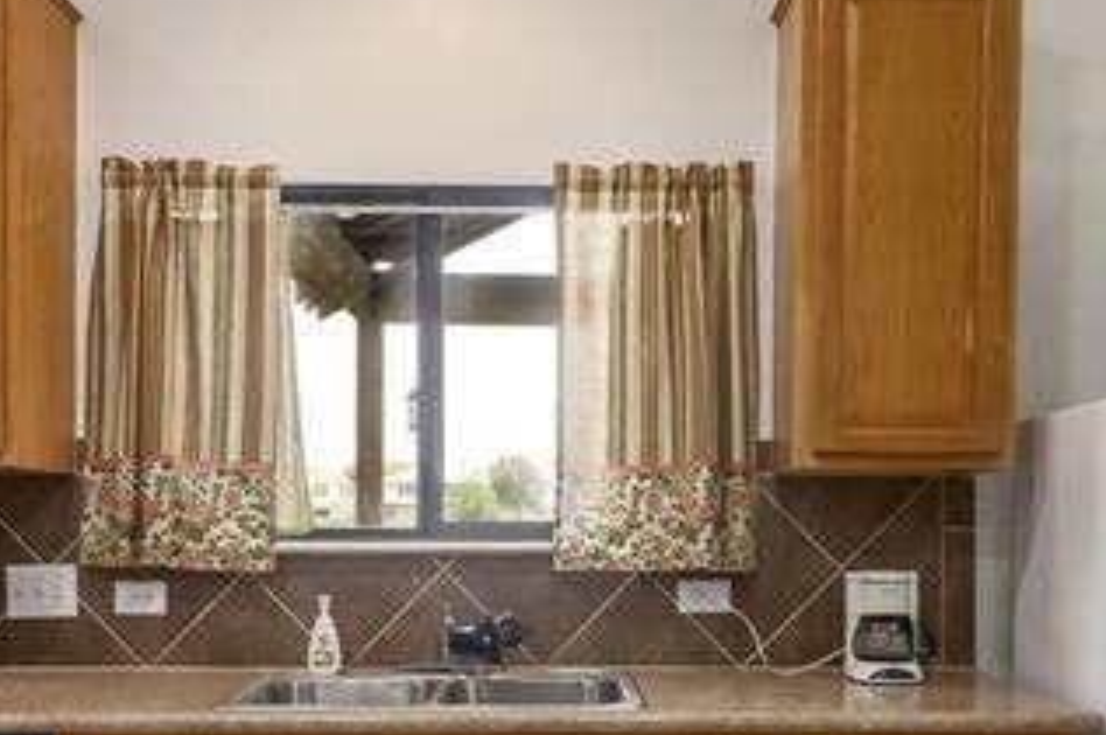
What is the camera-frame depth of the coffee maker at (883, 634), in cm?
278.3
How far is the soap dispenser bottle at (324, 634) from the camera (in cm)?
291.4
